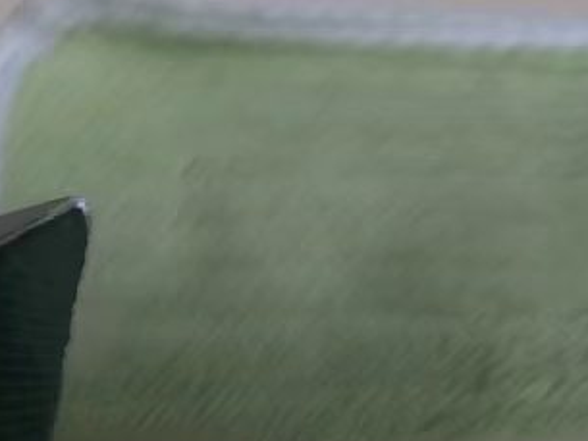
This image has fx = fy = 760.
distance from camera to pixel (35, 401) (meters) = 0.08
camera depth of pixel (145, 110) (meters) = 0.16
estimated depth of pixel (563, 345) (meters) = 0.13
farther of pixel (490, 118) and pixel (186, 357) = pixel (490, 118)
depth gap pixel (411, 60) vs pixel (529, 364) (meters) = 0.05
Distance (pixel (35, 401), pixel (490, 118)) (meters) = 0.12
